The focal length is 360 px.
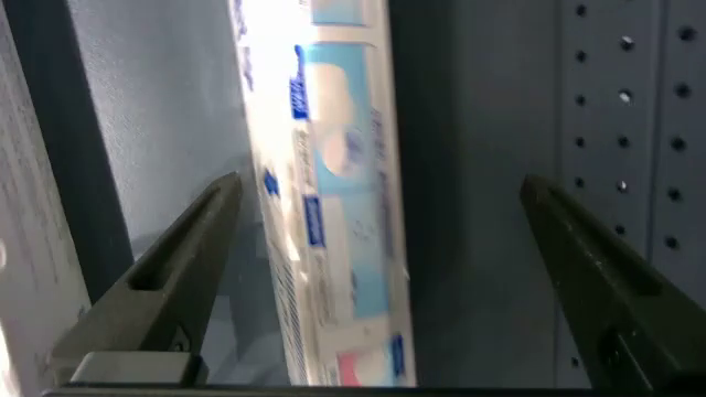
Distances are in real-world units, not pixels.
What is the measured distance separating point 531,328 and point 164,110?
23.6 cm

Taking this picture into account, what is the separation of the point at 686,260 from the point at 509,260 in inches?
3.30

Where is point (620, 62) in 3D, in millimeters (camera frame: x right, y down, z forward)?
(148, -76, 193)

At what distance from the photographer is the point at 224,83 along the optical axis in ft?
0.496

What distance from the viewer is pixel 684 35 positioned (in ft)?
0.571

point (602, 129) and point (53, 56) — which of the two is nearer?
point (53, 56)

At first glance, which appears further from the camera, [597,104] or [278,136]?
[597,104]

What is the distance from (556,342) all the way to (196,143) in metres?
0.243

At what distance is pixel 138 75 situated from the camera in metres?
0.142

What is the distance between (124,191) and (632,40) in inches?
10.07

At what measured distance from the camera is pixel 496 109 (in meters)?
0.209

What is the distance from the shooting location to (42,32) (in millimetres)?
133

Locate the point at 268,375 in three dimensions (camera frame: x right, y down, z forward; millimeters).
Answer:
(-35, 80, 167)

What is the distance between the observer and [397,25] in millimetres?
186

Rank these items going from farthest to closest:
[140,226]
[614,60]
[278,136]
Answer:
[614,60]
[140,226]
[278,136]

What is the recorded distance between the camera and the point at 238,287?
0.159 m

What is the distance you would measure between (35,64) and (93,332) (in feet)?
0.394

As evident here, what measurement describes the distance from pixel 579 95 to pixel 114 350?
0.248 meters

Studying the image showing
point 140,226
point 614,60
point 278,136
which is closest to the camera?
point 278,136

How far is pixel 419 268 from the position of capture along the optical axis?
203mm

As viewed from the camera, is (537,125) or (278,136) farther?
(537,125)

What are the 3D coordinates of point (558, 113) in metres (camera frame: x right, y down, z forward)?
(0.129, -0.054, 0.218)

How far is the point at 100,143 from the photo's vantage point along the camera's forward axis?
0.466ft
